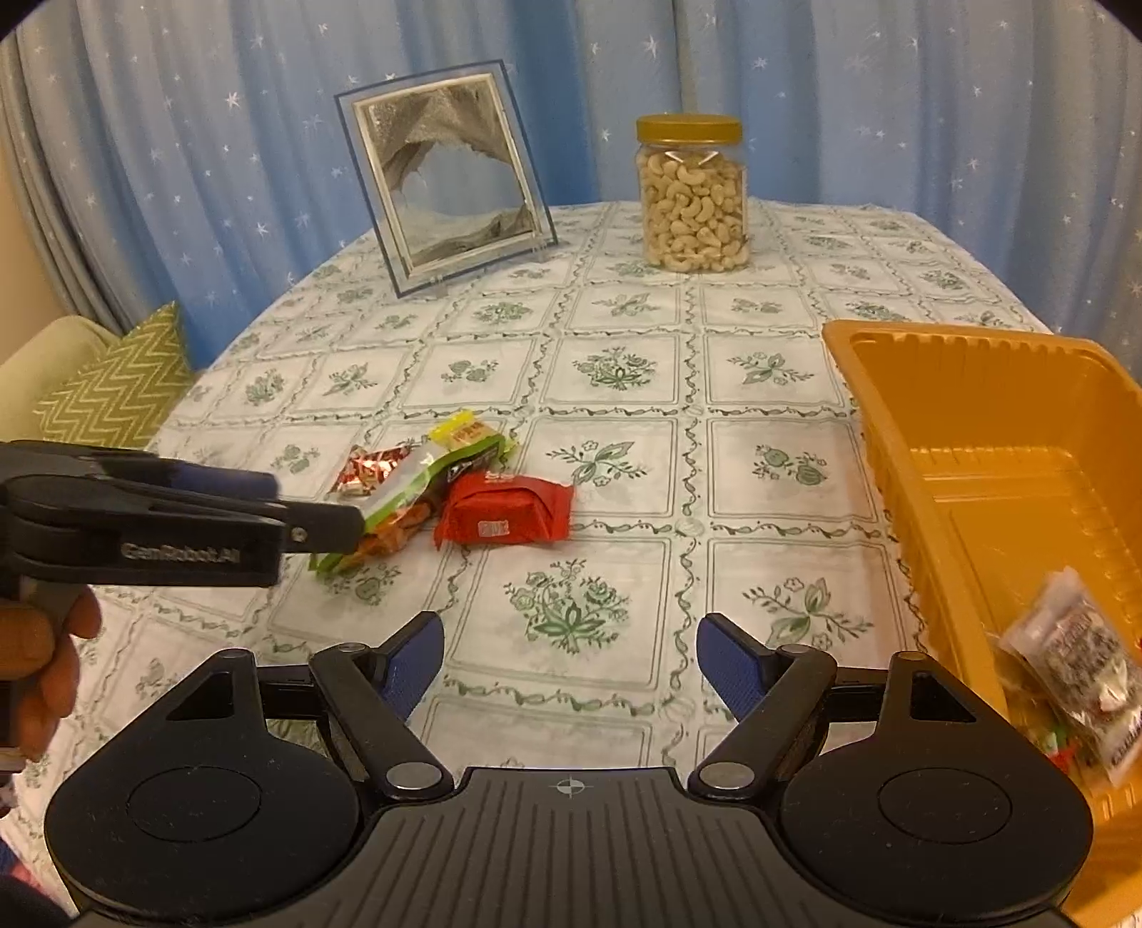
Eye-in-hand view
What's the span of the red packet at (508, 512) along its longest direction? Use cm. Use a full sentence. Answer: From one end to the other, the red packet at (508, 512) is roughly 5.7 cm.
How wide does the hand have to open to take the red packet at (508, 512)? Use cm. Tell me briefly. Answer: For the red packet at (508, 512), the width is 3.0 cm.
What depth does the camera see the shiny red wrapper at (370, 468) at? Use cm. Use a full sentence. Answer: The z-distance from the camera to the shiny red wrapper at (370, 468) is 27.5 cm.
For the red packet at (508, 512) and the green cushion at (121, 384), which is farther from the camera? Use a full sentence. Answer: In terms of distance to the camera, between the red packet at (508, 512) and the green cushion at (121, 384) the larger belongs to the green cushion.
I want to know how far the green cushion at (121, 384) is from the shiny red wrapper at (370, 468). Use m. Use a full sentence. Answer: A string stretched from the green cushion at (121, 384) to the shiny red wrapper at (370, 468) would measure 0.813 m.
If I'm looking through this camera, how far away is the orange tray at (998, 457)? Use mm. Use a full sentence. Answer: Seen from the camera, the orange tray at (998, 457) lies at a depth of 227 mm.
